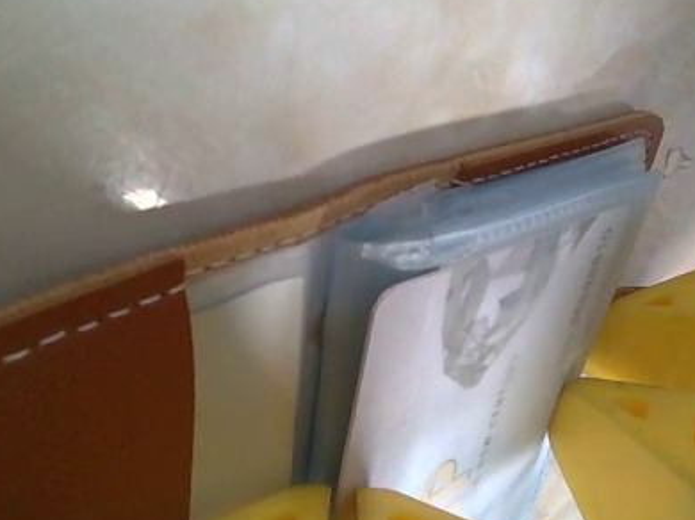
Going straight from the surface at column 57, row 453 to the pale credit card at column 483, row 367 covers six centimetres.
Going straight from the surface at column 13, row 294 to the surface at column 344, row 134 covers four centimetres.
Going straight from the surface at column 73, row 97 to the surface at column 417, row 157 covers five centimetres.
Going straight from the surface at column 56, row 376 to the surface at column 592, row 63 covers nine centimetres.
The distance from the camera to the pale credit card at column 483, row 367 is ten centimetres.
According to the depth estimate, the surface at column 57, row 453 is six centimetres from the camera.
